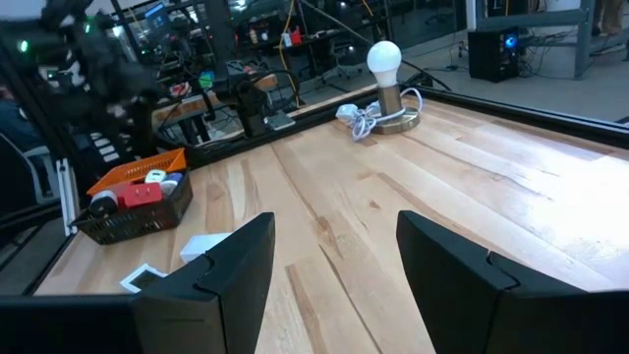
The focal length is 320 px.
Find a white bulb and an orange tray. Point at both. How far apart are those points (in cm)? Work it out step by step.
White bulb: pixel (385, 54), depth ~ 57.2 cm
Orange tray: pixel (169, 161), depth ~ 62.3 cm
Difference in the image plane ~ 45.0 cm
Depth difference = 62.3 - 57.2 = 5.1 cm
Straight-line distance = sqrt(difference in the image plane**2 + depth difference**2) = sqrt(45.0**2 + 5.1**2) = 45.3 cm
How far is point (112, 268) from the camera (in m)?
0.421
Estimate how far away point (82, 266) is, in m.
0.447
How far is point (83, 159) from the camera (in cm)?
62.5
